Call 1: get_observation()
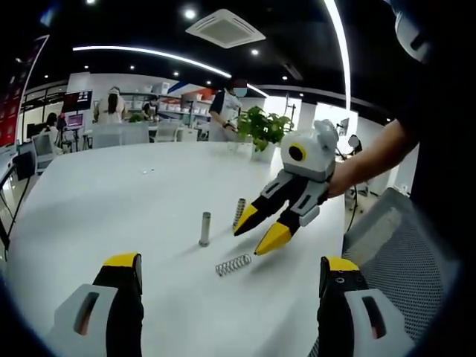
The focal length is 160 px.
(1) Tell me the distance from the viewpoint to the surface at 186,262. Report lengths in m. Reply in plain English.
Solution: From the viewpoint of this photo, the surface at 186,262 is 0.190 m away.
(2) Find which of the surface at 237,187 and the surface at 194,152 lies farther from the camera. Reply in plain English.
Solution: Of the surface at 237,187 and the surface at 194,152, the one sitting further away is the surface at 194,152.
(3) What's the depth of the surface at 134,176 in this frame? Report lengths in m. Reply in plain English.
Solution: The distance from the camera to the surface at 134,176 is 0.421 m.
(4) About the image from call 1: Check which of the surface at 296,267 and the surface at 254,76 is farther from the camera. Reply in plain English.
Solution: Of the two, the surface at 296,267 and the surface at 254,76, the farther is the surface at 254,76.
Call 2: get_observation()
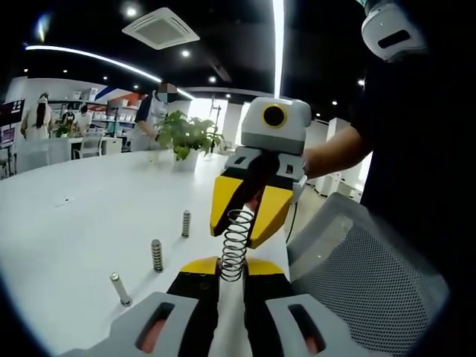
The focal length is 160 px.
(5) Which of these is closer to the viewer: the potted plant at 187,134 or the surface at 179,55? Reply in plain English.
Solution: When the potted plant at 187,134 and the surface at 179,55 are compared by distance to the camera, the closer is the potted plant at 187,134.
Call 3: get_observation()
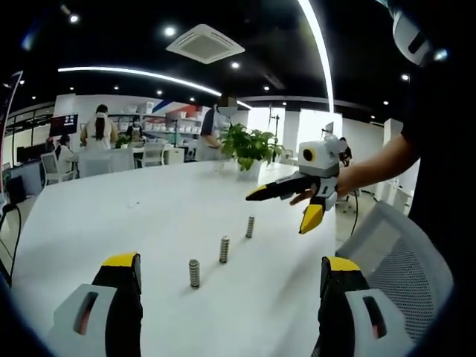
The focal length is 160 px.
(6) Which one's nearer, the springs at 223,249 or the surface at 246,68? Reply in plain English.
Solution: Looking at the springs at 223,249 and the surface at 246,68, the camera sits closer to the springs at 223,249.
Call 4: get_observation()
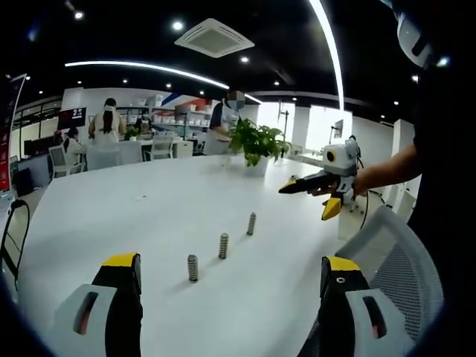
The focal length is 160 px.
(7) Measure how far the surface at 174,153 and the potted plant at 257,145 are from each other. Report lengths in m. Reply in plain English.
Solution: The vector from the surface at 174,153 to the potted plant at 257,145 has a length of 2.633 m.
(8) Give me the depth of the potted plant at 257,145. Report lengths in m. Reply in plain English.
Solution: The estimated depth of the potted plant at 257,145 from the camera is 0.878 m.
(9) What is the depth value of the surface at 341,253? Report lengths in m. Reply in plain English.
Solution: The photo places the surface at 341,253 at a depth of 0.300 m.
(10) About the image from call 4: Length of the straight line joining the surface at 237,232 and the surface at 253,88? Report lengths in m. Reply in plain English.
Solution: The surface at 253,88 lies at a distance from the surface at 237,232 of about 5.610 m.
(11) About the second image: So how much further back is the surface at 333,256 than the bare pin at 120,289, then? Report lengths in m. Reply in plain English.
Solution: The camera's distance to the surface at 333,256 is greater than its distance to the bare pin at 120,289 by 0.109 m.
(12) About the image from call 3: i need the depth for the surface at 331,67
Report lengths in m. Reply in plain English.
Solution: In camera coordinates, the surface at 331,67 has a depth of 2.169 m.
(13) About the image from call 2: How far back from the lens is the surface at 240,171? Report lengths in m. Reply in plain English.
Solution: The distance between the lens and the surface at 240,171 is 0.139 m.
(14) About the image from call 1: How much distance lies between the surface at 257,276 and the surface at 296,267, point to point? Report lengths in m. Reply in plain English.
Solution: Taking depth into account, the surface at 257,276 and the surface at 296,267 are 0.068 m apart.
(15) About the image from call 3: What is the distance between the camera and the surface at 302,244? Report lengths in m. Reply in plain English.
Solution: The surface at 302,244 lies at roughly 0.343 m from the camera.
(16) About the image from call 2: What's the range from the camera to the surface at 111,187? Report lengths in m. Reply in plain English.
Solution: In camera coordinates, the surface at 111,187 has a depth of 0.428 m.
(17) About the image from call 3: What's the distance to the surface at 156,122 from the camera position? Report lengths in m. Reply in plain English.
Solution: The camera depth at the surface at 156,122 is 4.659 m.
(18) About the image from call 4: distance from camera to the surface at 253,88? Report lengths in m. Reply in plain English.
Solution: The z-distance from the camera to the surface at 253,88 is 4.704 m.
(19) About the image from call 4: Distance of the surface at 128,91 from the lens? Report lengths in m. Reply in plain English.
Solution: Measured from the camera, the surface at 128,91 is 3.646 m away.
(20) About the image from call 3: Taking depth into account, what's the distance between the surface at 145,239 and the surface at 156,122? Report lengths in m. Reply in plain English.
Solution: distance from the surface at 145,239 to the surface at 156,122 is roughly 5.542 m
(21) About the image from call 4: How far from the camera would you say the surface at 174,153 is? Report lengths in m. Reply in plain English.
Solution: The distance from the camera to the surface at 174,153 is 3.081 m.
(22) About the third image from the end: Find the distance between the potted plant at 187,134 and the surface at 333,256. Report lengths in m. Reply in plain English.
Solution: Taking depth into account, the potted plant at 187,134 and the surface at 333,256 are 0.814 m apart.
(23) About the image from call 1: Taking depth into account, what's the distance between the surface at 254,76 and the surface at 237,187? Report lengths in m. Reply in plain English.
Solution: As the crow flies, the surface at 254,76 to the surface at 237,187 is 5.336 m.
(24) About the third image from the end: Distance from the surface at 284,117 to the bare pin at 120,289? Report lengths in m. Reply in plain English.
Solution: The vector from the bare pin at 120,289 to the surface at 284,117 has a length of 0.270 m.
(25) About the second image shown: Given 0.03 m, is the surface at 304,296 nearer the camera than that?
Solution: nope
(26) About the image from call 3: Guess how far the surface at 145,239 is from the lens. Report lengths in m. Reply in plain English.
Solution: The z-distance from the camera to the surface at 145,239 is 0.302 m.
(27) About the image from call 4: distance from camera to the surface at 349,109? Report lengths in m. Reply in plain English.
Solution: The distance between the camera and the surface at 349,109 comes out to 3.570 m.
